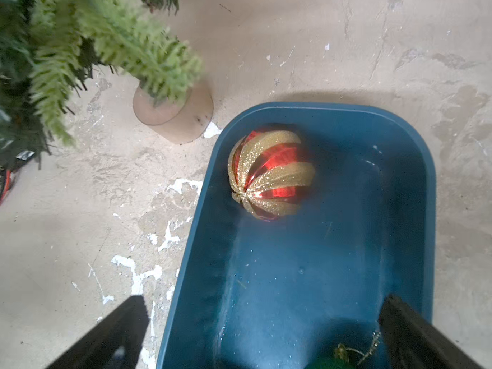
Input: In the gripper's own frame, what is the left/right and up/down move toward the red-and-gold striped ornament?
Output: Translate 0.6 centimeters right and 0.8 centimeters up.
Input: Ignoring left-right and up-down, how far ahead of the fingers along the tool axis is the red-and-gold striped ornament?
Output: 10.0 centimeters in the pointing direction.
